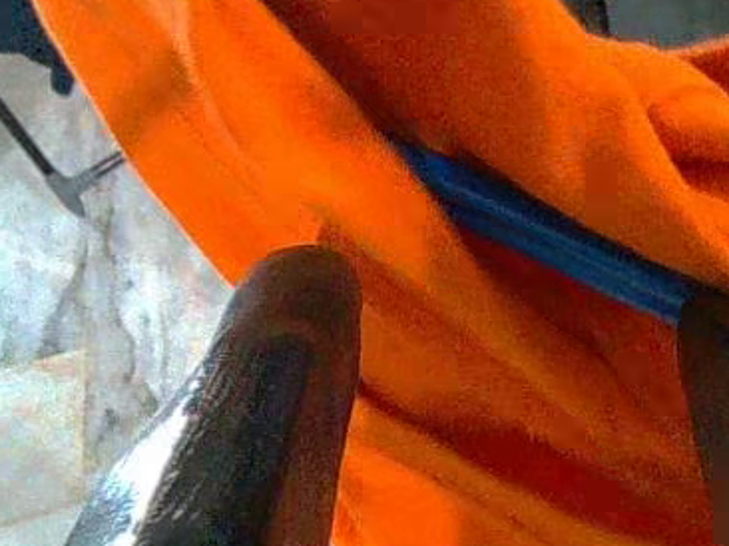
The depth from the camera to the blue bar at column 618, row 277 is 87mm.
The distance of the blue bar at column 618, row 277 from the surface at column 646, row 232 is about 10mm.
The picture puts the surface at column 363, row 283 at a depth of 99mm.
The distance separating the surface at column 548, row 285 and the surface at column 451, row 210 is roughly 15mm.
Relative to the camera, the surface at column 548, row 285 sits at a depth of 97mm.
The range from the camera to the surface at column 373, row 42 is 85mm.
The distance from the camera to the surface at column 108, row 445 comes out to 939mm.
